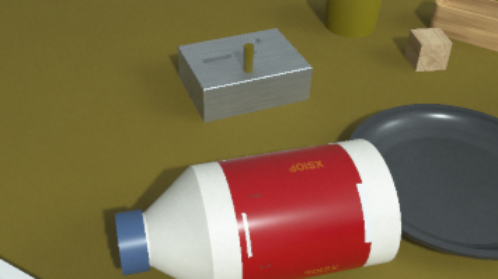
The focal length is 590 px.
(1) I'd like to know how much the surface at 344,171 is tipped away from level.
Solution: 13 degrees
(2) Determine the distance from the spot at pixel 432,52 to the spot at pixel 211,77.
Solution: 180 millimetres
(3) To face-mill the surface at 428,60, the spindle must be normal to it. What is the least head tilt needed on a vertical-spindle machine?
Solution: 90 degrees
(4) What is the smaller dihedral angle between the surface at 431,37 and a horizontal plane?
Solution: 1 degree
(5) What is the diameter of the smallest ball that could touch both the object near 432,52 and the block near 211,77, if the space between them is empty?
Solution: 97 millimetres
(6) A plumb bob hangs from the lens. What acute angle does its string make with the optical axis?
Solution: 50 degrees
